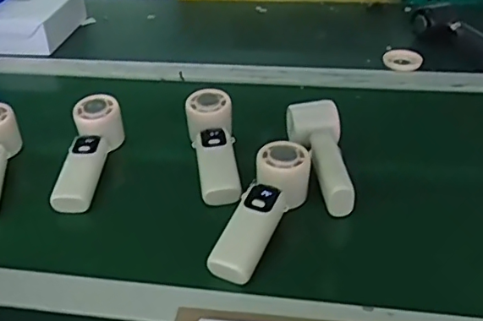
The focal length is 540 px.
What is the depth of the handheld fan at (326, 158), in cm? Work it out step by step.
Endpoints: (308, 101), (331, 216)
Physical size ≈ 13.1 cm
Size in the image = √((331 - 308)² + (216 - 101)²) = 117 px
Distance = focal length × physical size / size in the image = 540 × 13.1 / 117 = 60.5 cm
